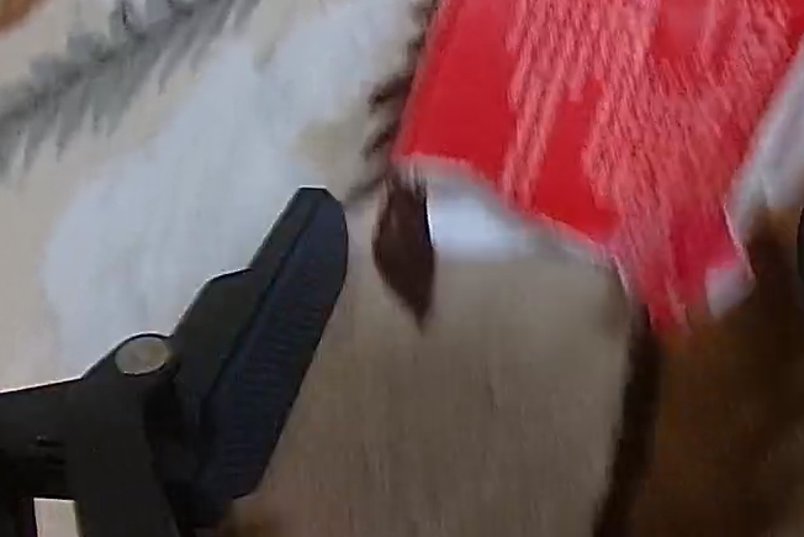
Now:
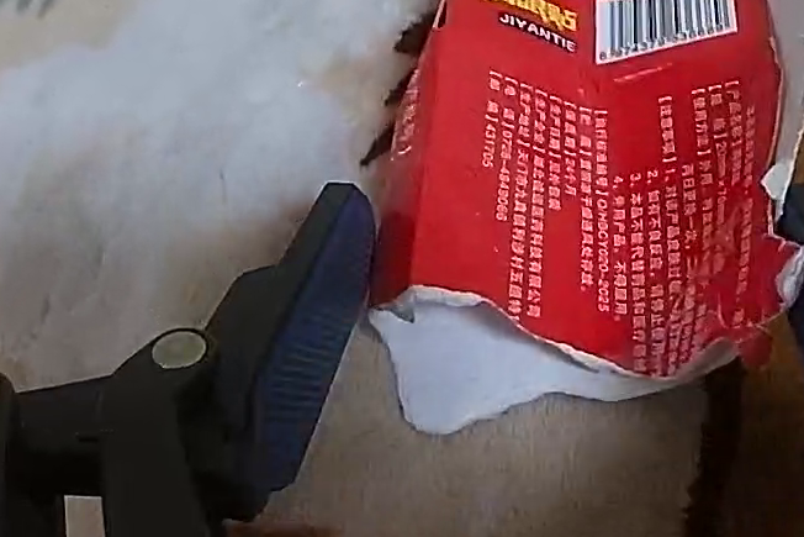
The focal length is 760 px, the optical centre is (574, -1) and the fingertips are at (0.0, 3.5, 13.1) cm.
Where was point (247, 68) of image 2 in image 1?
[249, 148]
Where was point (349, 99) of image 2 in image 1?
[324, 159]
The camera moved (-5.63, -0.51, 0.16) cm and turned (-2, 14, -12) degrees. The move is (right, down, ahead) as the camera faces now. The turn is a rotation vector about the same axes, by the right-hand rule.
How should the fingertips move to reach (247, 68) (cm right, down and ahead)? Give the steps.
In image 1: (249, 148)
Lens distortion: large, but it mostly cancels out here
Corrected for the turn = (249, 148) rotated by (2, -14, 12) degrees = (-25, 39)
Shift in x = -25 - 247 = -272 px
Pixels from centre = -25 - 574 = -599 px
Depth = (focal length * move right - pixels from centre * move ahead) / shift = (760 * (-5.63) - (-599) * 0.16) / (-272) = (-4278.8 - (-95.84)) / (-272) = -4182.96 / (-272) = 15.4 cm
Right of the camera: about -7.1 cm
Down from the camera: about 1.5 cm
From the fingertips = (right, down, depth) - fingertips = (-7.1, 1.5, 15.4) - (0.0, 3.5, 13.1) = (-7.1, -2.0, 2.3) cm
Between the fingers? no
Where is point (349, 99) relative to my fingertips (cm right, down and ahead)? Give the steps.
In image 1: (324, 159)
Lens distortion: small
Corrected for the turn = (324, 159) rotated by (2, -14, 12) degrees = (69, 67)
Shift in x = 69 - 349 = -280 px
Pixels from centre = 69 - 574 = -505 px
Depth = (focal length * move right - pixels from centre * move ahead) / shift = (760 * (-5.63) - (-505) * 0.16) / (-280) = (-4278.8 - (-80.8)) / (-280) = -4198 / (-280) = 15.0 cm
Right of the camera: about -4.6 cm
Down from the camera: about 2.0 cm
From the fingertips = (right, down, depth) - fingertips = (-4.6, 2.0, 15.0) - (0.0, 3.5, 13.1) = (-4.6, -1.5, 1.9) cm
Between the fingers? no
